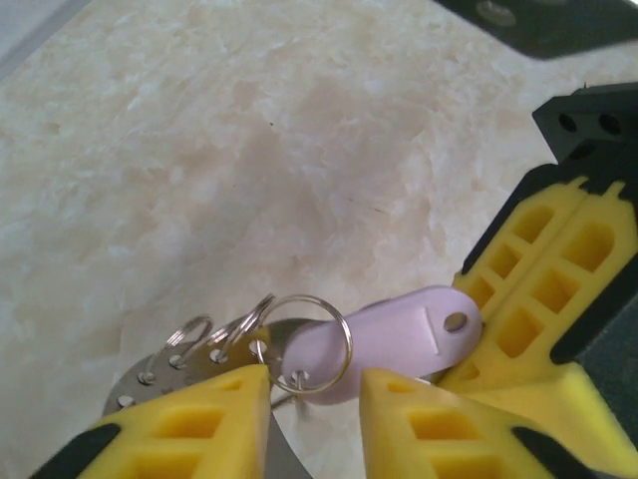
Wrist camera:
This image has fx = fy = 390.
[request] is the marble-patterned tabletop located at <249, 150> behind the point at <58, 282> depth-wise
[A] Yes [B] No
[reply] [A]
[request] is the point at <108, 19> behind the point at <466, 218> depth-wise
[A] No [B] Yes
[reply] [B]
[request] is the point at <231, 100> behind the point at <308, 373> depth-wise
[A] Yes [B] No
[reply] [A]
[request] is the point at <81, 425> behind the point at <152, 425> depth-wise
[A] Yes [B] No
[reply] [A]
